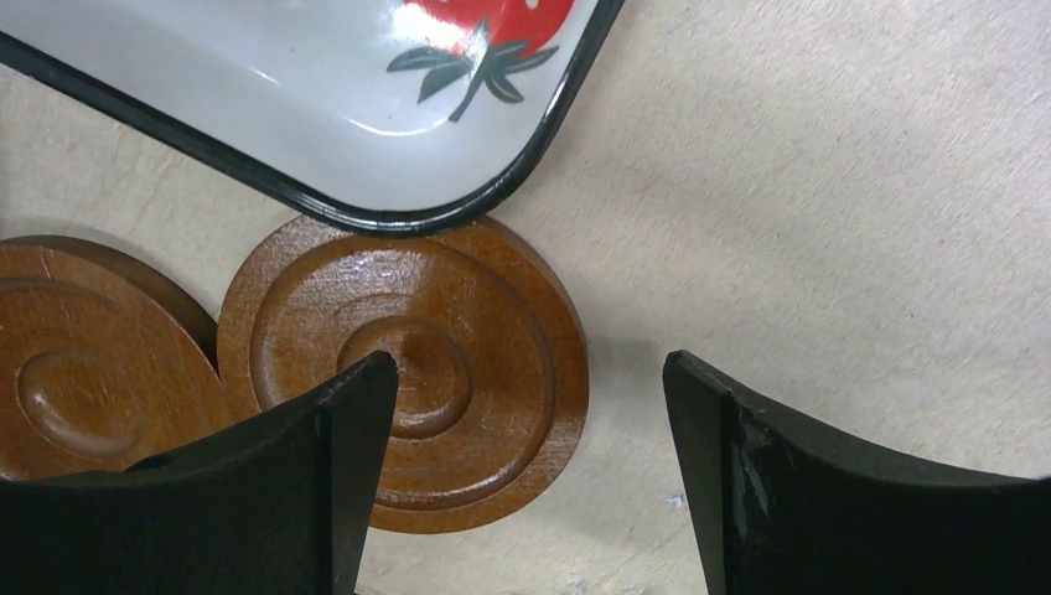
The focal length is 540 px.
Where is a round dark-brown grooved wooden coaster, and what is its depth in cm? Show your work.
Pixel: (450, 300)
Opposite edges: (222, 374), (586, 377)
Size in the image = √((586 - 222)² + (377 - 374)²) = 364 px
Physical size ≈ 10.9 cm
Distance = focal length · physical size / size in the image = 540 · 10.9 / 364 = 16.2 cm
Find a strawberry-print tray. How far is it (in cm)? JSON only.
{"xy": [377, 108], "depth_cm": 13.6}
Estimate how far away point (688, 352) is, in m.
0.16
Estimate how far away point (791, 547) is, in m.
0.08
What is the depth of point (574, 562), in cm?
19.3
